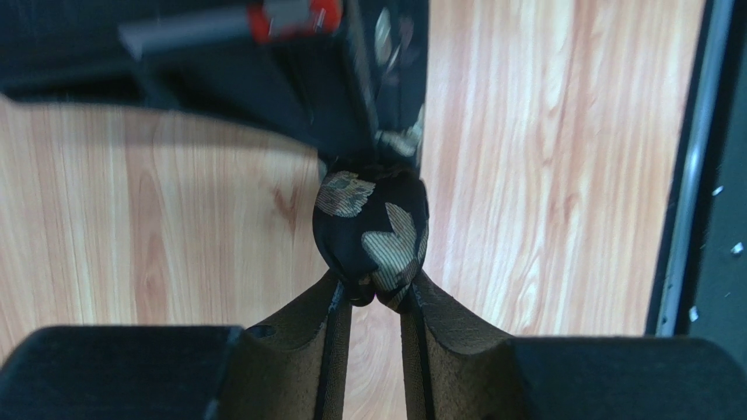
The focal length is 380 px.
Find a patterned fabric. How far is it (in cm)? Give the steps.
Pixel: (372, 200)
Endpoints: (365, 304), (374, 164)
Size in pixels = √((374 − 365)² + (304 − 164)²) = 140 px
Real size ≈ 4.7 cm
Depth = focal length × real size / size in pixels = 380 × 4.7 / 140 = 12.8 cm
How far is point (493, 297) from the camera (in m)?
0.202
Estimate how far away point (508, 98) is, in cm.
18.4
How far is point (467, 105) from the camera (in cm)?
18.2
